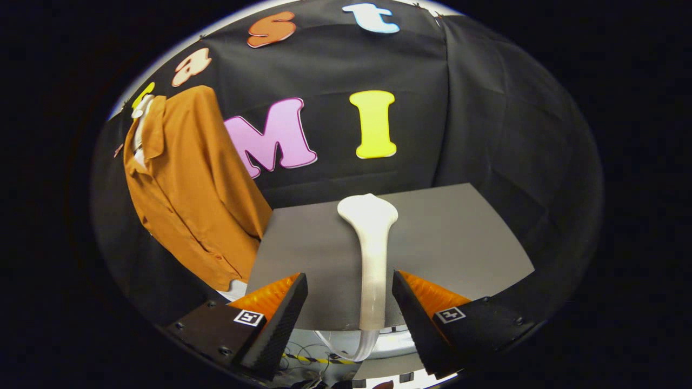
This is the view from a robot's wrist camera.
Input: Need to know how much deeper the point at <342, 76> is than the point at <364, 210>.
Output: 5.9 inches
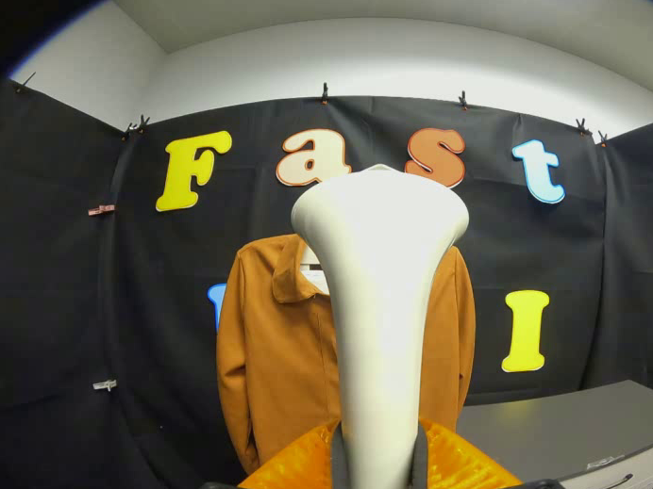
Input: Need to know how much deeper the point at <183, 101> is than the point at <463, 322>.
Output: 25.4 inches
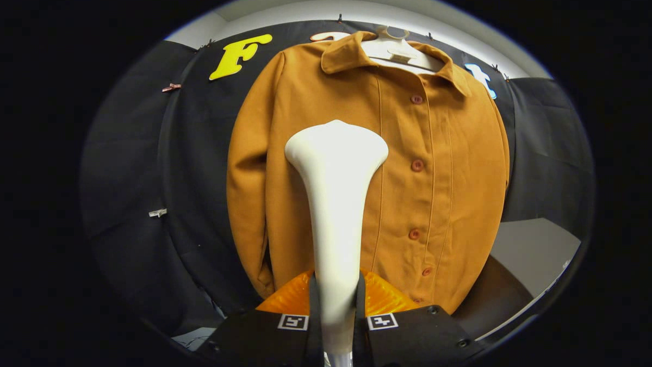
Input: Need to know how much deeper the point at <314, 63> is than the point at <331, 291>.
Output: 3.3 inches
